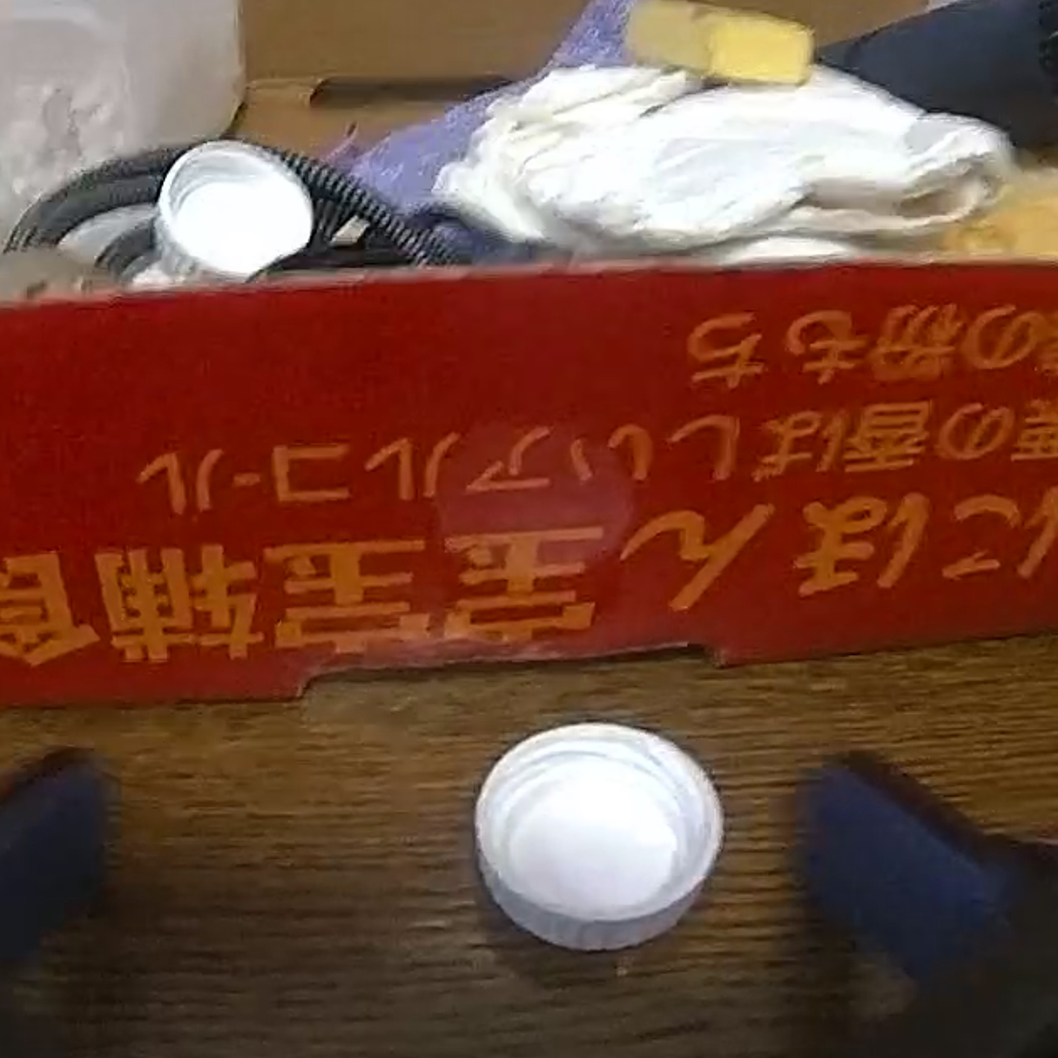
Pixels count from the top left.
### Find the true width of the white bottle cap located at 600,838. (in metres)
Approximately 0.030 m

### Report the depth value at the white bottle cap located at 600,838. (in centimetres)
Approximately 14.5 cm

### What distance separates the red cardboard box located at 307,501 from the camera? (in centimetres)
Approximately 14.8 cm

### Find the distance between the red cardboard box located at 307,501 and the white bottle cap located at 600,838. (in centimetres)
Approximately 5.3 cm

